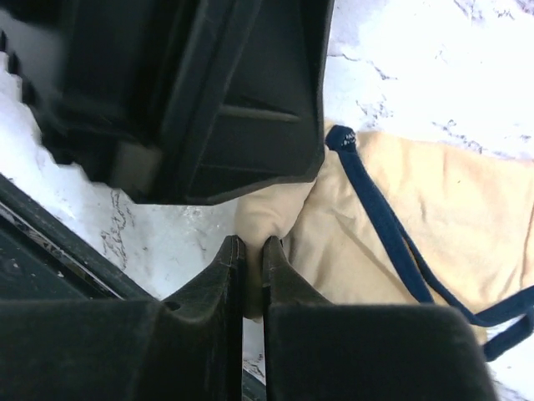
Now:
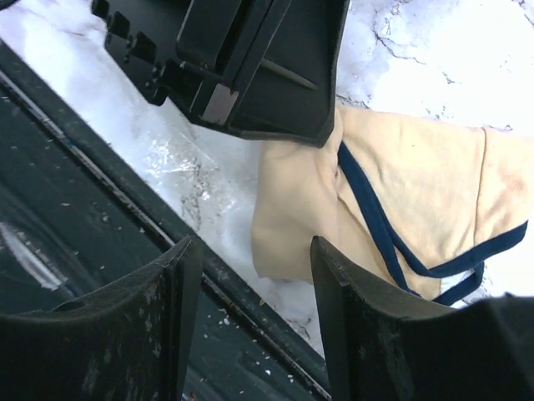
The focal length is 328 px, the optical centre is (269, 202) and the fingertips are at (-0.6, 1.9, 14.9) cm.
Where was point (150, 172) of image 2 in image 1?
[61, 207]
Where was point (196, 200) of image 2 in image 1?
[118, 234]
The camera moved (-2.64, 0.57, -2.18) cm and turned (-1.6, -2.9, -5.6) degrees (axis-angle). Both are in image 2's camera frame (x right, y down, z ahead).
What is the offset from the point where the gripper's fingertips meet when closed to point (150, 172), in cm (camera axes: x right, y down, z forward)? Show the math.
Match in image 1: (61, 207)
Lens distortion: small
Corrected for the turn = (61, 207) rotated by (1.6, 2.9, 5.6) degrees = (84, 179)
Disparity in x = 84 - 150 = -66 px
Pixels from centre = 84 - 269 = -185 px
Depth = (focal length * move right - pixels from centre * move ahead) / disparity = (328 * (-2.64) - (-185) * (-2.18)) / (-66) = (-865.92 - 403.3) / (-66) = -1269.22 / (-66) = 19.2 cm
Right of the camera = (x - centre x) * depth / focal length = (150 - 269) * 19.2 / 328 = -7.0 cm
Down from the camera = (y - centre y) * depth / focal length = (172 - 202) * 19.2 / 328 = -1.8 cm
From the fingertips = (right, down, depth) - fingertips = (-7.0, -1.8, 19.2) - (-0.6, 1.9, 14.9) = (-6.4, -3.7, 4.3) cm
If I closed now, would that point be between the fingertips? no
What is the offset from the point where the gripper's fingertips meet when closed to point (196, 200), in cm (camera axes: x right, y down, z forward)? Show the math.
Match in image 1: (118, 234)
Lens distortion: small
Corrected for the turn = (118, 234) rotated by (1.6, 2.9, 5.6) degrees = (136, 210)
Disparity in x = 136 - 196 = -60 px
Pixels from centre = 136 - 269 = -133 px
Depth = (focal length * move right - pixels from centre * move ahead) / disparity = (328 * (-2.64) - (-133) * (-2.18)) / (-60) = (-865.92 - 289.94) / (-60) = -1155.86 / (-60) = 19.3 cm
Right of the camera = (x - centre x) * depth / focal length = (196 - 269) * 19.3 / 328 = -4.3 cm
Down from the camera = (y - centre y) * depth / focal length = (200 - 202) * 19.3 / 328 = -0.1 cm
From the fingertips = (right, down, depth) - fingertips = (-4.3, -0.1, 19.3) - (-0.6, 1.9, 14.9) = (-3.7, -2.0, 4.4) cm
If I closed now, would that point be between the fingertips? no
